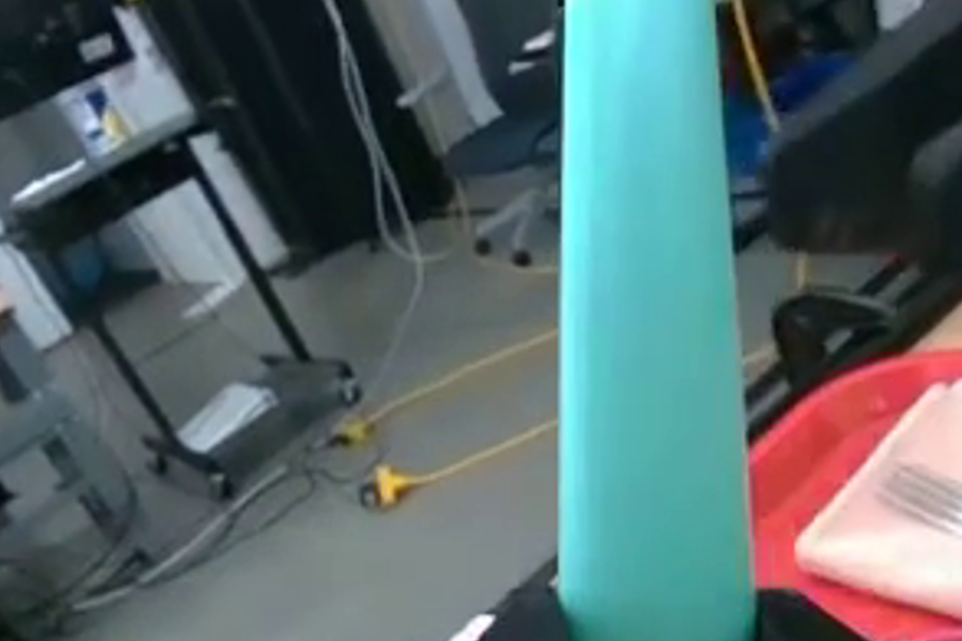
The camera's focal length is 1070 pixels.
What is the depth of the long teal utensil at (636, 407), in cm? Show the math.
Real size ≈ 1.7 cm
Opposite edges: (563, 408), (741, 406)
Size in the image = √((741 - 563)² + (408 - 406)²) = 178 px
Distance from the camera = focal length × real size / size in the image = 1070 × 1.7 / 178 = 10.2 cm
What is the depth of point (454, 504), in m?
2.654
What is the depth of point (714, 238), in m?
0.101
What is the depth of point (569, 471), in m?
0.103
